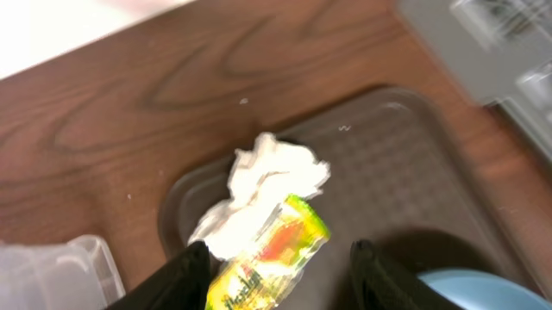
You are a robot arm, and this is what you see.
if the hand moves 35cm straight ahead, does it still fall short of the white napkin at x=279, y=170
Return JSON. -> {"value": false}
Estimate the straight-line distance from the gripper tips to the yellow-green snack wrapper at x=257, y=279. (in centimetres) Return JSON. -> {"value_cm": 16.9}
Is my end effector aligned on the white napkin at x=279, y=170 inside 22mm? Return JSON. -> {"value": false}
